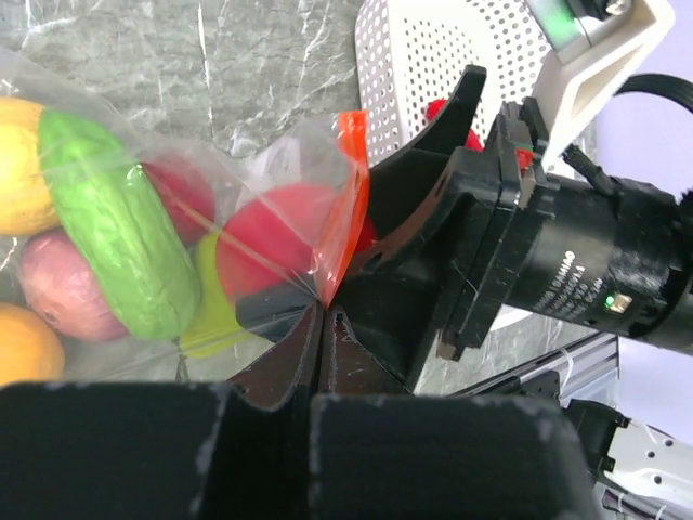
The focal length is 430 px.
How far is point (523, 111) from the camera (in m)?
0.155
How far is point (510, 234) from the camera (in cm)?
13.2
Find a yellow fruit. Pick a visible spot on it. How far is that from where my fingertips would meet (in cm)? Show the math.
Where the fingertips would meet: pixel (328, 313), depth ≈ 14.9 cm
Yellow fruit: pixel (27, 211), depth ≈ 22.7 cm
Forward = object depth − fingertip depth = 22.7 − 14.9 = 7.8 cm
Right of the fingertips ≈ -16.6 cm
Down from the fingertips ≈ -4.5 cm
Straight-line distance = √(forward² + right² + down²) = √(7.8² + (-16.6)² + (-4.5)²) = 18.9 cm
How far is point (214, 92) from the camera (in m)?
0.333
